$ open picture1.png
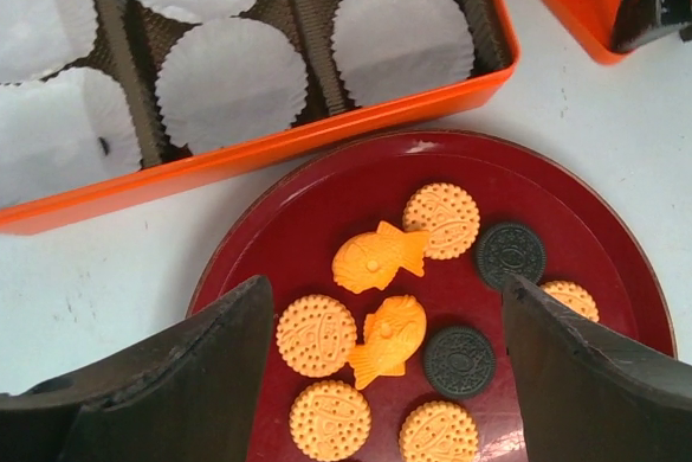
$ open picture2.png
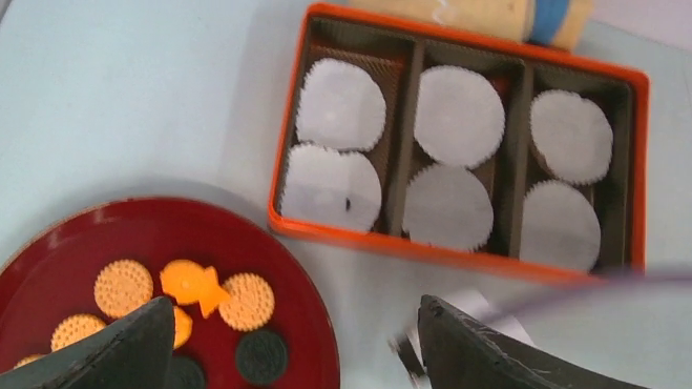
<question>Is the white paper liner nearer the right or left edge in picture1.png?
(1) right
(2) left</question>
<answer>(2)</answer>
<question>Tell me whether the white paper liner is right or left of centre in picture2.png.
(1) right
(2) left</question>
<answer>(1)</answer>
